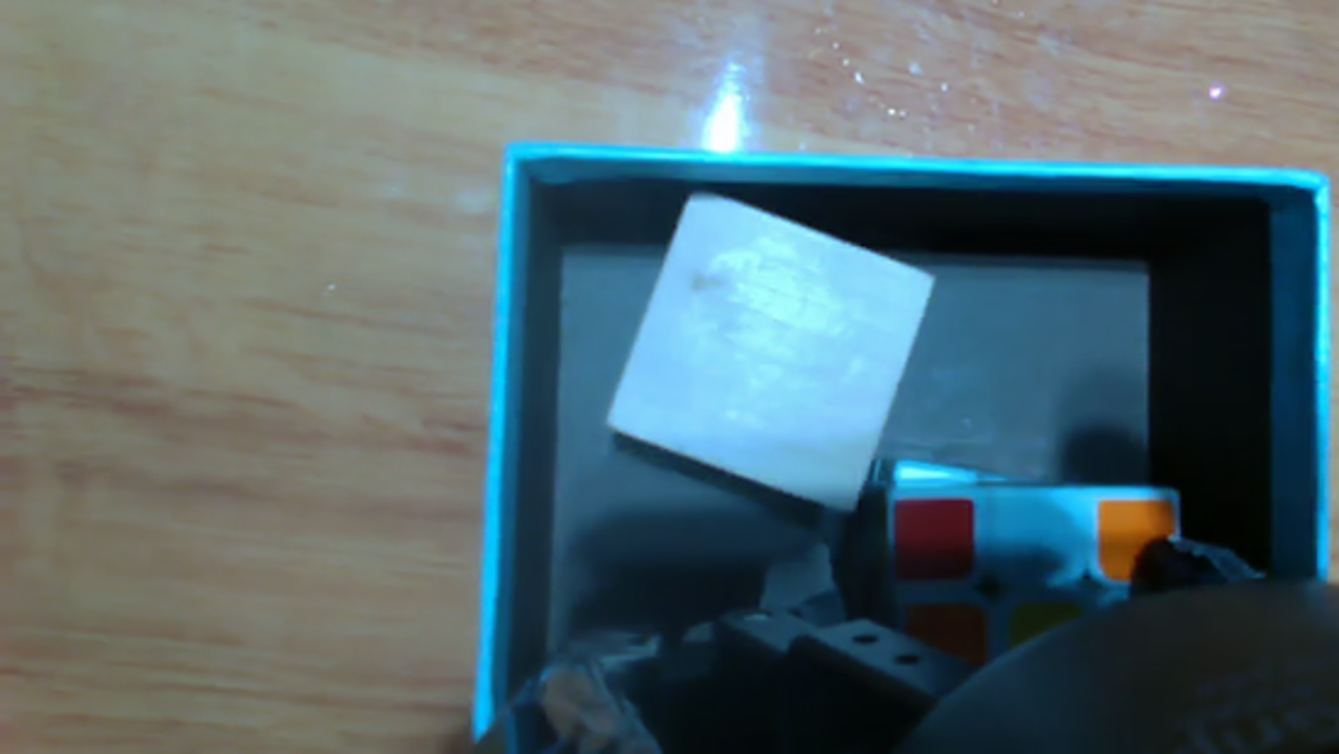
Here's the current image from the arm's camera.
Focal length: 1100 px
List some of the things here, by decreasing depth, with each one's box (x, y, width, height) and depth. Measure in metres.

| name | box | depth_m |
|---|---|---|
| blue open box | [473, 144, 856, 590] | 0.239 |
| white square block | [610, 195, 324, 315] | 0.202 |

